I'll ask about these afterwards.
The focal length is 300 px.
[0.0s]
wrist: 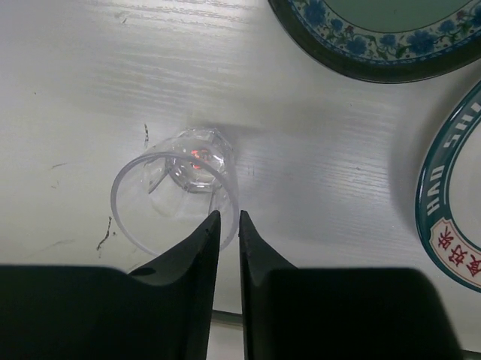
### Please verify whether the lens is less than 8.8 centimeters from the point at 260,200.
No.

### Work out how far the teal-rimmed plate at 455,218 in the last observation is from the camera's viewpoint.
Maybe 20.1 centimeters.

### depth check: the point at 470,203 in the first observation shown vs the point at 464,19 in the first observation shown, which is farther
The point at 470,203 in the first observation shown, I'd say.

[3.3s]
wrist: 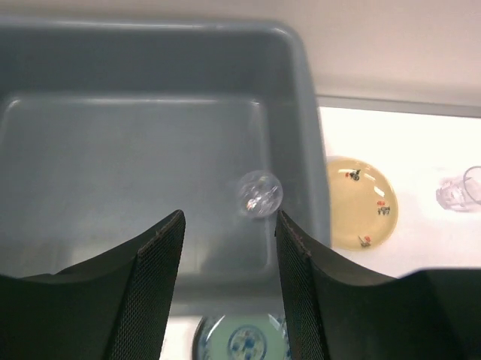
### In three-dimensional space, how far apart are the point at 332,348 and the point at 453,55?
My estimate is 53.6 centimeters.

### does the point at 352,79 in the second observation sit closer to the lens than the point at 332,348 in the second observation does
No.

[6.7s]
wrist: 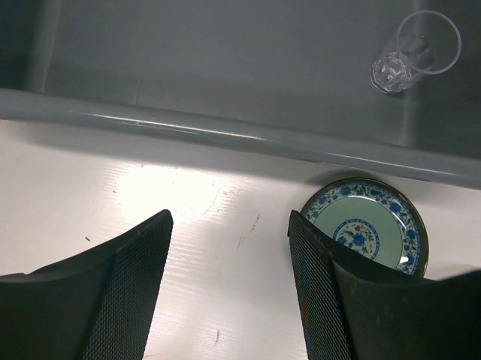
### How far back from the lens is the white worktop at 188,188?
It's roughly 33.4 centimeters from the lens.

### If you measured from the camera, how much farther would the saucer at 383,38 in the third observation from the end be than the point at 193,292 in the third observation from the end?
8.9 centimeters behind.

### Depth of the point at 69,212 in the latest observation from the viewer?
33.0 centimeters from the camera.

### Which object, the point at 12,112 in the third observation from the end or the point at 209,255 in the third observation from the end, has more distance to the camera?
the point at 12,112 in the third observation from the end

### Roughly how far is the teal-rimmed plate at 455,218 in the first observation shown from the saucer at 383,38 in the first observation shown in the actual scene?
approx 13.2 centimeters

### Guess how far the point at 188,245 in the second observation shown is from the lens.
Roughly 44.1 centimeters from the viewpoint.

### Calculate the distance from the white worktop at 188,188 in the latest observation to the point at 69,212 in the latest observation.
13.7 centimeters or so.

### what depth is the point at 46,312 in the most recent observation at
Roughly 5.6 centimeters.

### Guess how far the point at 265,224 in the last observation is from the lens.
Looks like 33.3 centimeters.

